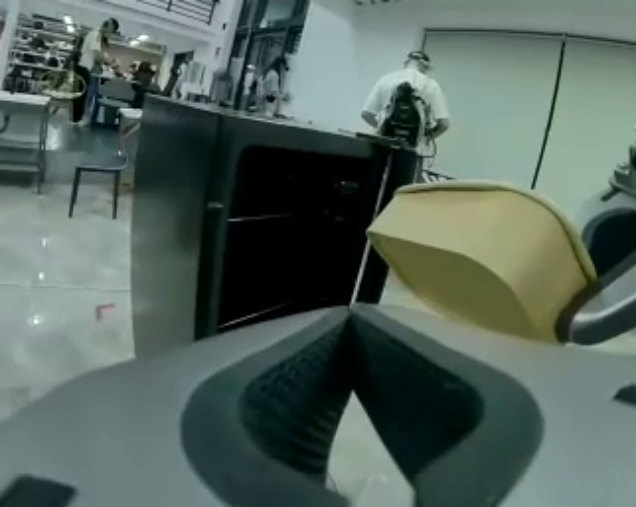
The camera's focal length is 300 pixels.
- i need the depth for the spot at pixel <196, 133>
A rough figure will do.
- 0.3 m
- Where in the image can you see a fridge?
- <249, 227>
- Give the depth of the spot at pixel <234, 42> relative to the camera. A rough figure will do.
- 5.6 m
